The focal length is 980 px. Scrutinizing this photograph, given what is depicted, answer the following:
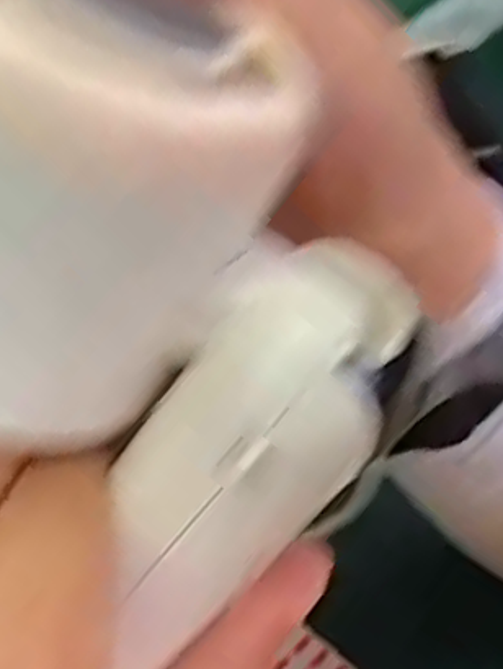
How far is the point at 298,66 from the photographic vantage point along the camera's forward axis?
0.138 m

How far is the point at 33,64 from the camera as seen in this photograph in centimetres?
10.5

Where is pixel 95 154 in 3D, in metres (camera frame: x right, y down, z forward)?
(-0.016, -0.019, 0.107)

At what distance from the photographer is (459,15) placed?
72.1 centimetres

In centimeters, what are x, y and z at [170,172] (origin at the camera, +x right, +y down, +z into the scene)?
(-0.9, -1.7, 11.0)

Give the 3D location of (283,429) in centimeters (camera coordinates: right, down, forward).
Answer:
(0.4, 1.2, 12.0)

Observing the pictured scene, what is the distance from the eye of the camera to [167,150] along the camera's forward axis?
0.357 ft

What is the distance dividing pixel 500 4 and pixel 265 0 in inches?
24.37

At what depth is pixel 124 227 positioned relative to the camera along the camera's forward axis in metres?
0.112

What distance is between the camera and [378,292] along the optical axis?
5.52 inches

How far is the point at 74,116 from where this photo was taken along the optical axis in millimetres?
106

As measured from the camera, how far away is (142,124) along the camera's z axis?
0.107 m

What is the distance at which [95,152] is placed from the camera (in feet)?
0.351
